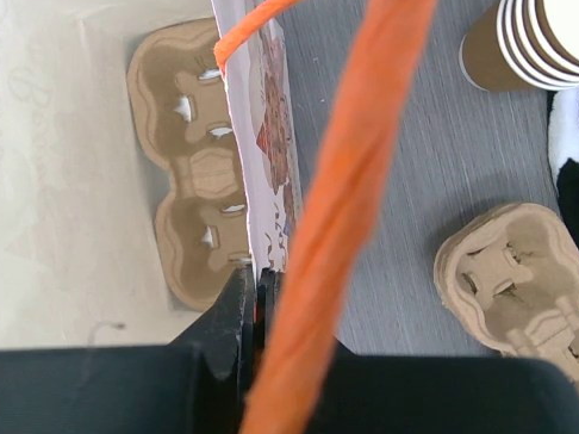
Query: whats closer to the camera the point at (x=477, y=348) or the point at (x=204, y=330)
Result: the point at (x=204, y=330)
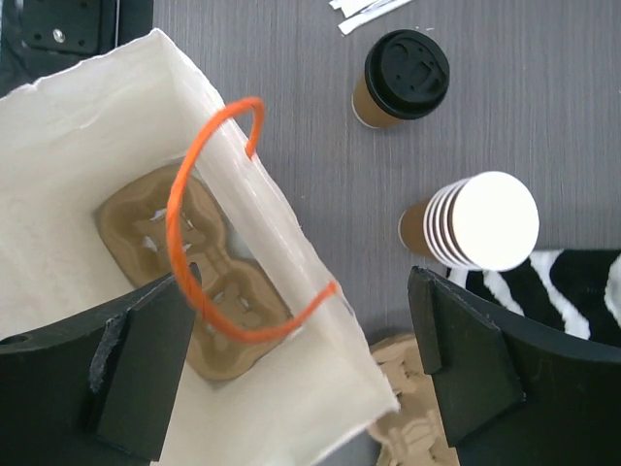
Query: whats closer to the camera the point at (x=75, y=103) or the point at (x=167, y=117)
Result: the point at (x=75, y=103)
